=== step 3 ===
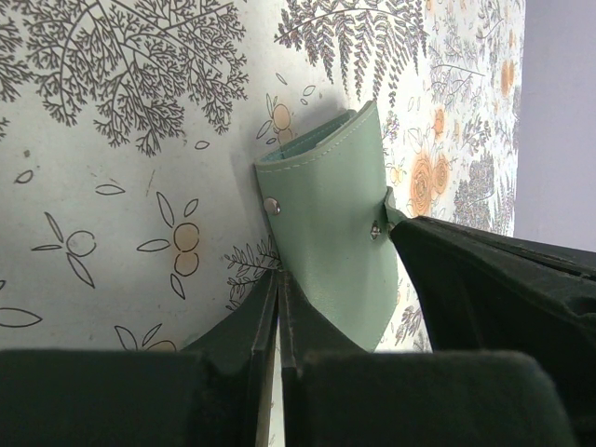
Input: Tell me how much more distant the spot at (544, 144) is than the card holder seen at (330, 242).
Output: Around 16.8 inches deeper.
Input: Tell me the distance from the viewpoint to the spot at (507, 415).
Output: Around 1.2 inches.
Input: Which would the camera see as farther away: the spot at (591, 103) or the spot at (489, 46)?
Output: It's the spot at (591, 103).
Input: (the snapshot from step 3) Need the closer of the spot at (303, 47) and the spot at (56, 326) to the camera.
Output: That's the spot at (56, 326).
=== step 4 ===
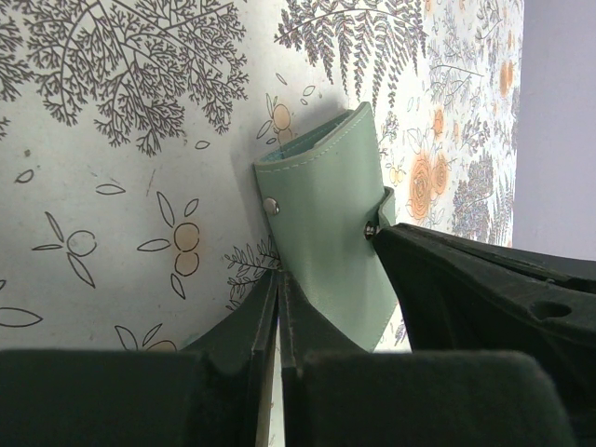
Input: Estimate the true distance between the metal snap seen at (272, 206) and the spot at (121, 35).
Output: Best guess: 2.7 inches.
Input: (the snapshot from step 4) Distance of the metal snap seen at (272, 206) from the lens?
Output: 5.5 inches.
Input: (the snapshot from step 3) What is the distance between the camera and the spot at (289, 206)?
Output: Maybe 5.5 inches.
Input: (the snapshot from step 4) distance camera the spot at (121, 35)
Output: Depth: 3.9 inches.
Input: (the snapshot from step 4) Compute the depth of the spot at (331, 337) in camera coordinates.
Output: Approximately 3.4 inches.
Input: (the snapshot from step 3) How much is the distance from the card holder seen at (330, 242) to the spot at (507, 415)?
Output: Somewhere around 4.8 inches.
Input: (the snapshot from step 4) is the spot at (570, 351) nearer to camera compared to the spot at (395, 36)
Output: Yes.
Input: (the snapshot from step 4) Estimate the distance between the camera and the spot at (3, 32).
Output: Around 3.1 inches.
